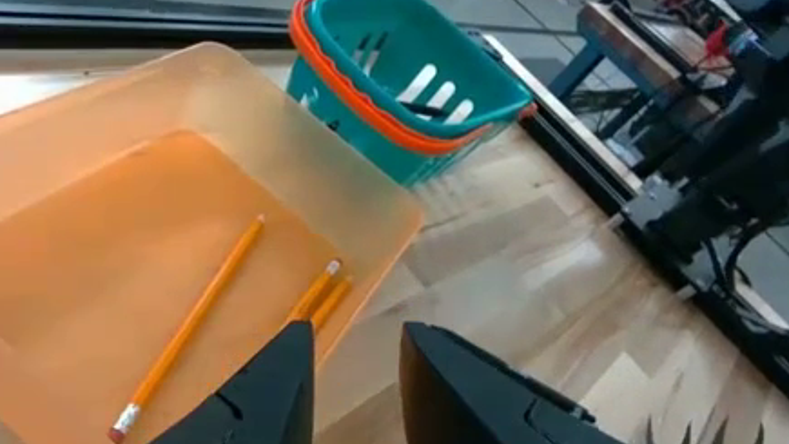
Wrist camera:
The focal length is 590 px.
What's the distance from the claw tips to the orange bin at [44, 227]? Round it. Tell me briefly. Approximately 10 inches.
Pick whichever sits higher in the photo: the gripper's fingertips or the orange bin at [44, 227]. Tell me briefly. In the photo, the orange bin at [44, 227] appears higher than the gripper's fingertips.
